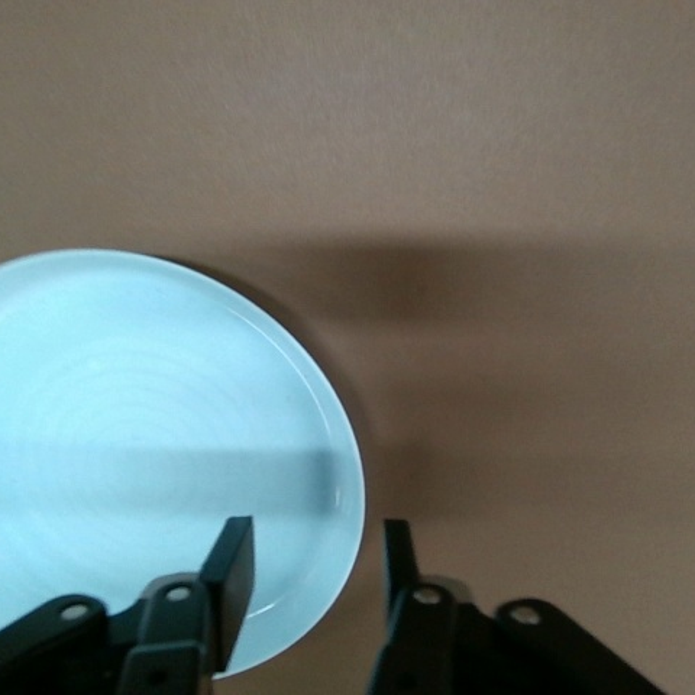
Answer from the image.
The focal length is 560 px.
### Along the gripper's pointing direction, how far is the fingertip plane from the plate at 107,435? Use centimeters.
Around 6.7 centimeters.

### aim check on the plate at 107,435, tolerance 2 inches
No.

